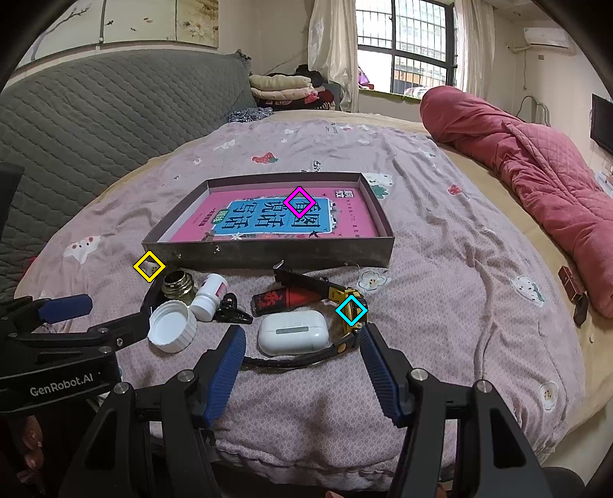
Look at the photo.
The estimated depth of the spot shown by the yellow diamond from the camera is 25.7 cm.
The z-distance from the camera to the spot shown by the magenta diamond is 37.1 cm.
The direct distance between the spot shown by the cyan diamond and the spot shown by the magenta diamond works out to 24.0 cm.
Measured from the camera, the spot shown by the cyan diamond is 18.2 cm away.
